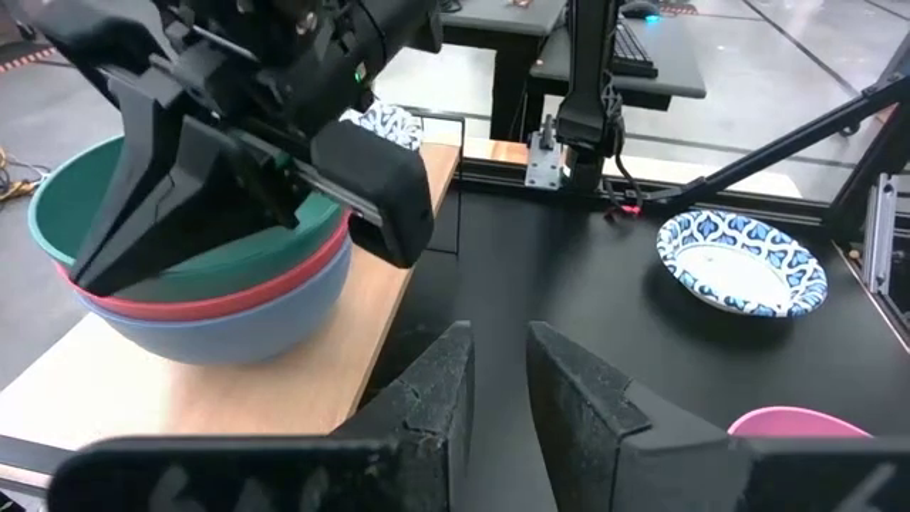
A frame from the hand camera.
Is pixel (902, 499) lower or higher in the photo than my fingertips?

In the photo, pixel (902, 499) appears lower than the fingertips.

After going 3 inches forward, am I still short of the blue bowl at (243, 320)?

Yes.

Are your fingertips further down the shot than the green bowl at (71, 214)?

Yes.

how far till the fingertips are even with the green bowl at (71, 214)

13.2 centimeters forward.

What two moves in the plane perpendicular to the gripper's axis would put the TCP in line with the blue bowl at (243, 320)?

Go 11.2 centimeters left and 4.5 centimeters down.

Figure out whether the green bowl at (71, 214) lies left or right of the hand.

For the green bowl at (71, 214), it's left.

